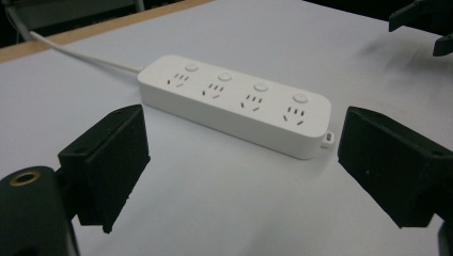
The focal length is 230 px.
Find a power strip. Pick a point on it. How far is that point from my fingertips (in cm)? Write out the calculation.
Where the fingertips would meet: at (236, 118), depth ~ 10.8 cm
Power strip: at (272, 114), depth ~ 21.8 cm
Ahead = object depth - fingertip depth = 21.8 - 10.8 = 11.0 cm
Right of the fingertips ~ 3.9 cm
Down from the fingertips ~ -0.8 cm
Straight-line distance = sqrt(ahead**2 + right**2 + down**2) = sqrt(11.0**2 + 3.9**2 + (-0.8)**2) = 11.7 cm
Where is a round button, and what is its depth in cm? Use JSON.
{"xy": [300, 98], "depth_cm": 23.5}
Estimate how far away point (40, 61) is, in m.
0.330
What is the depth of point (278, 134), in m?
0.212
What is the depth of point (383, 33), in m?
0.450
